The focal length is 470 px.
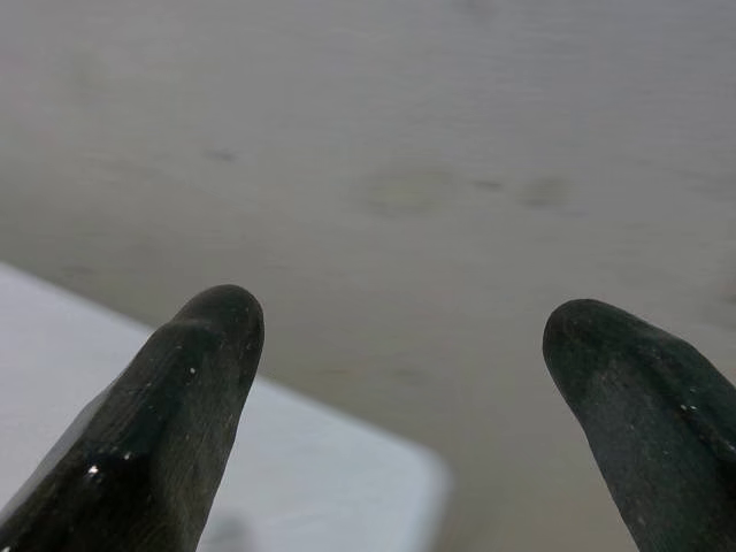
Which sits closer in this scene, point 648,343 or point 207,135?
point 648,343

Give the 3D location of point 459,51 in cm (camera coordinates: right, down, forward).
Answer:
(6.1, -15.7, 33.1)

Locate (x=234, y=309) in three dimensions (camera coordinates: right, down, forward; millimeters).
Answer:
(-27, 8, 89)

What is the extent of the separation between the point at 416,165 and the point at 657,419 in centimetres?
31.8

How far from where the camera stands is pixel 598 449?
82 millimetres

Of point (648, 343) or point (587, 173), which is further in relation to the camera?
point (587, 173)

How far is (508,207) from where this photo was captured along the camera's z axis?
354 mm

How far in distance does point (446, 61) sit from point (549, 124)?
0.284 feet

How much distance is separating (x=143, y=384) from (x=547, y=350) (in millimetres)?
80

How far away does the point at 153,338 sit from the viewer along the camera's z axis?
0.238ft

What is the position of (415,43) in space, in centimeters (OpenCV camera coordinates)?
(3.0, -16.6, 33.9)

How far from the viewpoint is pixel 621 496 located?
0.075 m

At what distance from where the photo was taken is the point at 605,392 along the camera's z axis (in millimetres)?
80

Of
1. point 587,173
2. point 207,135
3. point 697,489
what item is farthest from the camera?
point 207,135

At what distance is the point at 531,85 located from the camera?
0.323 metres

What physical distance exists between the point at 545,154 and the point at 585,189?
0.038 metres

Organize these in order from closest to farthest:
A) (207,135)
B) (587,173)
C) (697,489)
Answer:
(697,489) → (587,173) → (207,135)

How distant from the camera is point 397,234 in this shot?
0.390 meters

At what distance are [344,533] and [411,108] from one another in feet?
0.943

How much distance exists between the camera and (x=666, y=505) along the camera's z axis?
65 mm

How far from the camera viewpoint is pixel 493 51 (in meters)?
0.324

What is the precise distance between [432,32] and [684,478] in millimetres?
336
